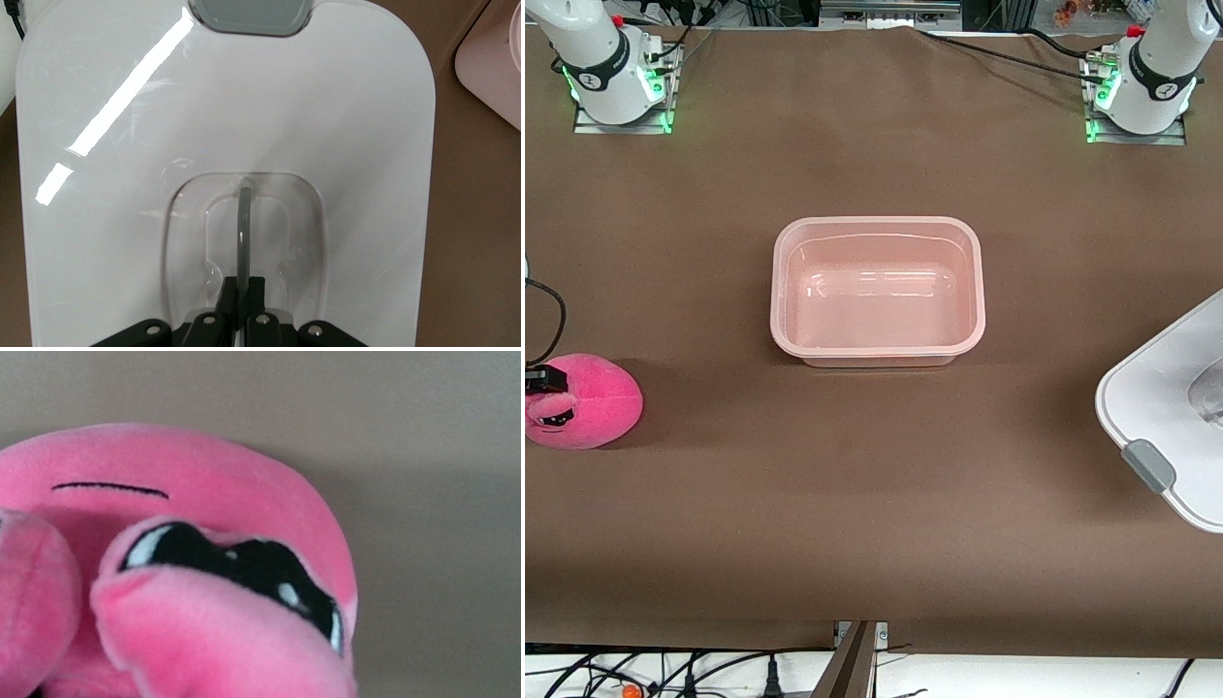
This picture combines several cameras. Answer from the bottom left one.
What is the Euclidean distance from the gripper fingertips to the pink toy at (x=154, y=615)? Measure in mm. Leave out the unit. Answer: 65
